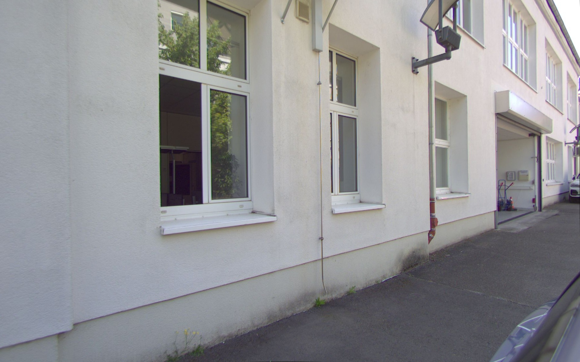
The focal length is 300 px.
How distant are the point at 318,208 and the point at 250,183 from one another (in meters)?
0.85

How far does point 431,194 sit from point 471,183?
2301 mm

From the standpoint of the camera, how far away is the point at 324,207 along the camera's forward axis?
361cm

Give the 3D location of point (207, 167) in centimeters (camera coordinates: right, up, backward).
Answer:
(-81, 10, -307)

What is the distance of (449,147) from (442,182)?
87 cm

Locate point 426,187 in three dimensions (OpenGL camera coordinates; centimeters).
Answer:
(251, -17, -536)

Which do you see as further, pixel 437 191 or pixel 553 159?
pixel 553 159

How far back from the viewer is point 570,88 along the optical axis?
17.3m

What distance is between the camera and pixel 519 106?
8713 mm

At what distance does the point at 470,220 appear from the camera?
23.5 feet

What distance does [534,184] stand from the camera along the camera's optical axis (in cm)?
1271

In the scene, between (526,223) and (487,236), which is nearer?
(487,236)

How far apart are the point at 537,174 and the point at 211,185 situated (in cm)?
1490

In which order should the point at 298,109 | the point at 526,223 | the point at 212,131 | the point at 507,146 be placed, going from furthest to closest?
the point at 507,146 > the point at 526,223 > the point at 298,109 > the point at 212,131

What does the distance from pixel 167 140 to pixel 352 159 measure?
4.80 metres

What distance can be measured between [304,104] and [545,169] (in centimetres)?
1430

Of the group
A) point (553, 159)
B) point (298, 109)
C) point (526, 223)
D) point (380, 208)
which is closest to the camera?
point (298, 109)

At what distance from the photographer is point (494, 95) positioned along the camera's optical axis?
27.1ft

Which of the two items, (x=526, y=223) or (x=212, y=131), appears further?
(x=526, y=223)

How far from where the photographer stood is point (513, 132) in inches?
468

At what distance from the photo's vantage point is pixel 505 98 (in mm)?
8505

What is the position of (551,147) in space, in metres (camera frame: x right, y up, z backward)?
(13.68, 1.48, -15.48)

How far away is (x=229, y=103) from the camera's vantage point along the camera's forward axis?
379 cm
